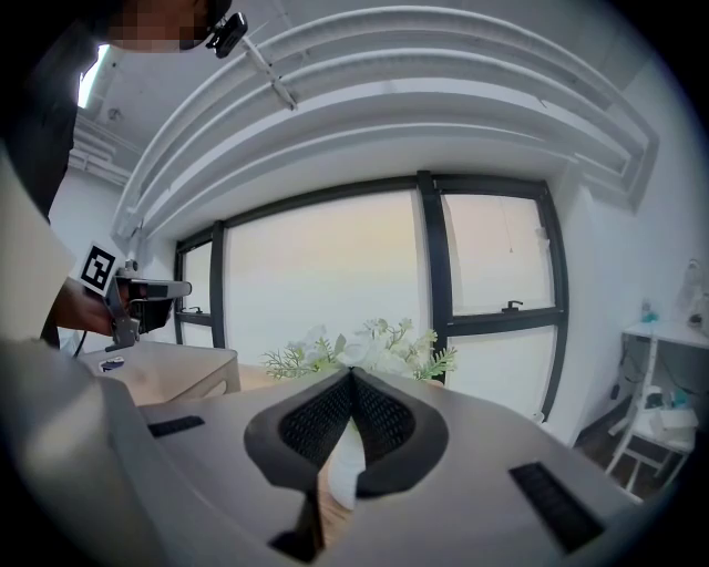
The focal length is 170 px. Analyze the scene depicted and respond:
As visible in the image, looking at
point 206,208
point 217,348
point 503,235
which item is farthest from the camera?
point 217,348

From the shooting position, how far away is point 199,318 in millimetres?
1249

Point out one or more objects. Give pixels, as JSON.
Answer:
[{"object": "flowers", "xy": [367, 346]}]

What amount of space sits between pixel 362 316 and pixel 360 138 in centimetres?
93.2

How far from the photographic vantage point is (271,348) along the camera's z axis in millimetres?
1090

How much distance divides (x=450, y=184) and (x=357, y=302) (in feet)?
2.90

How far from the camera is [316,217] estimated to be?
105.5 centimetres

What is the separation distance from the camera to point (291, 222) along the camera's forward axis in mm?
1094

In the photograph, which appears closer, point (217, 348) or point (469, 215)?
point (469, 215)

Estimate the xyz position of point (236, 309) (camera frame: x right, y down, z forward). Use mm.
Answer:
(-949, 187, 1186)

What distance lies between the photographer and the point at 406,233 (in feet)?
3.06

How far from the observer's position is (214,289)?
1.17 metres

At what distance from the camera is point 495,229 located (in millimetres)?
774

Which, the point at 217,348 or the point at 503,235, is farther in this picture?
the point at 217,348

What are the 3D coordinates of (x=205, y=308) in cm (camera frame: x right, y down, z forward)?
(-141.2, 21.0, 128.0)

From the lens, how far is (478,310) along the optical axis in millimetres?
794

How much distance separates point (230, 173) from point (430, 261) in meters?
1.41

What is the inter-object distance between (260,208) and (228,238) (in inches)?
17.85
